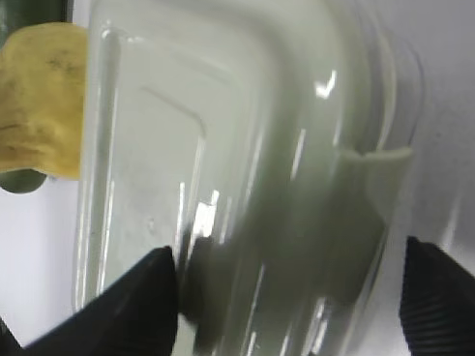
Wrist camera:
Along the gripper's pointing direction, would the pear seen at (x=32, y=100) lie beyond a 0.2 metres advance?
no
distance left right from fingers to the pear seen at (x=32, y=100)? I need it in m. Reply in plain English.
The left/right displacement of the pear seen at (x=32, y=100) relative to the tool tip is 0.099 metres left.
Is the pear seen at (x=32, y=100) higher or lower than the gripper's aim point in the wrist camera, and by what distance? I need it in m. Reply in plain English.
For the arm to point straight at the pear seen at (x=32, y=100), its up/down shift in the gripper's own frame is 0.024 metres up.
